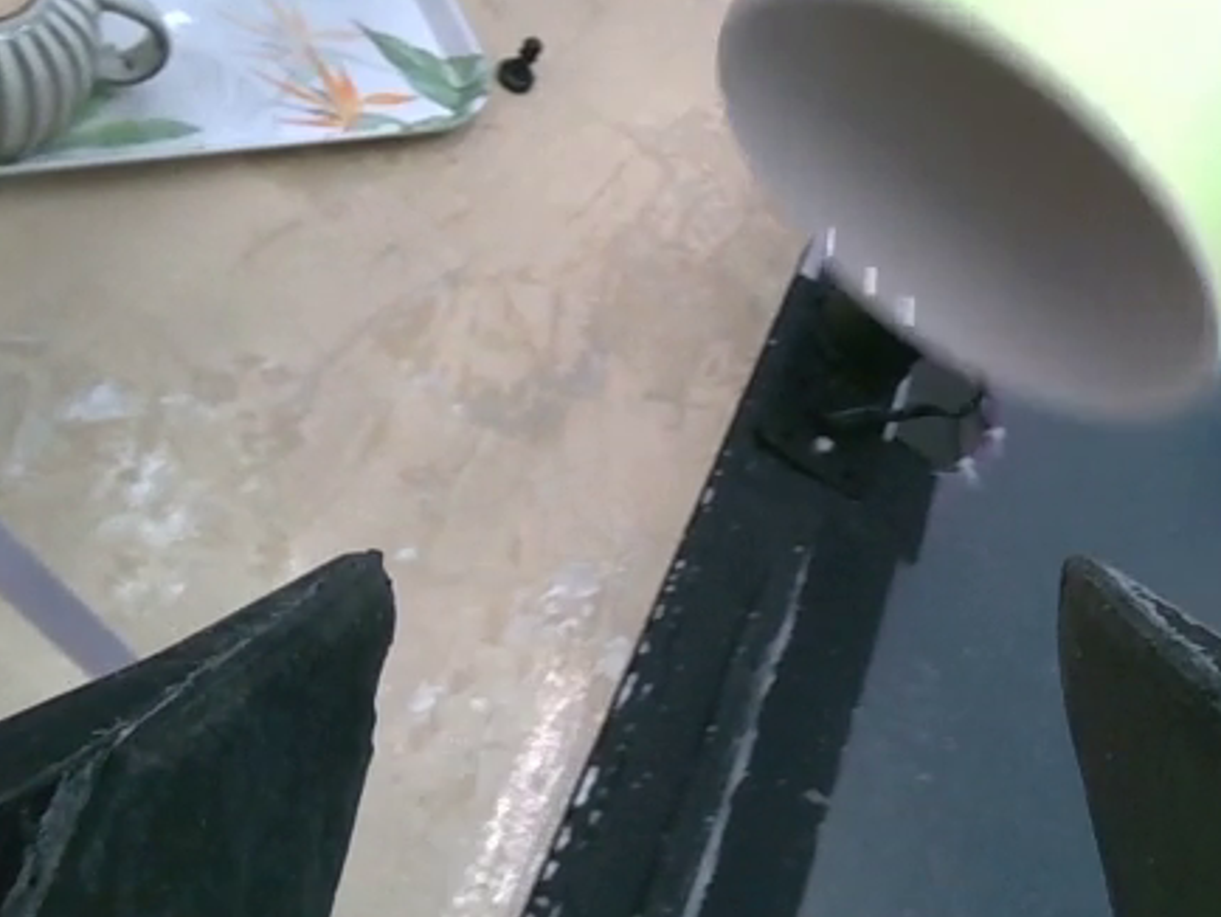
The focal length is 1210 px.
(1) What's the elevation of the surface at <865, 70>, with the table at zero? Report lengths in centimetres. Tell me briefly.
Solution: Measured up from the table, the surface at <865, 70> is at 38.0 centimetres.
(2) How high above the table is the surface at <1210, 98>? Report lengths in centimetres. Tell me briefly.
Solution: The surface at <1210, 98> is 41.9 centimetres above the table.
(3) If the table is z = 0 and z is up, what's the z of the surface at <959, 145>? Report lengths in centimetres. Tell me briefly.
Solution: The surface at <959, 145> is 37.8 centimetres above the table.
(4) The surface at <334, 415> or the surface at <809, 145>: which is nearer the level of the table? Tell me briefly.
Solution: Of the surface at <334, 415> and the surface at <809, 145>, the surface at <334, 415> is lower.
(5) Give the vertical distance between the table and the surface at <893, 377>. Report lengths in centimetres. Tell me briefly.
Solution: Relative to the table, the height of the surface at <893, 377> is 1.7 centimetres.
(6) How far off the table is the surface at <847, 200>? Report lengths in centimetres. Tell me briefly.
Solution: Measured up from the table, the surface at <847, 200> is at 35.9 centimetres.
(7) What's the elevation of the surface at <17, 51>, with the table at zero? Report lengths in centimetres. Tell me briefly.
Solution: The surface at <17, 51> is 7.5 centimetres above the table.
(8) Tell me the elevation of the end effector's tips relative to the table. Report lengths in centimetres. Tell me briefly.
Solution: To bring its tips level with the table, the hand must descend 35.2 centimetres.
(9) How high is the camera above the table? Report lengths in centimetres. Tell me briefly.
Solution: The lens's height over the table is 47.2 centimetres.
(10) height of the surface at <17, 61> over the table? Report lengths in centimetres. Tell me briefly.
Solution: The surface at <17, 61> is 7.2 centimetres above the table.
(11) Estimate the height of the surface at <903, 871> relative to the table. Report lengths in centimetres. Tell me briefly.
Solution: The surface at <903, 871> is 0.0 centimetres above the table.
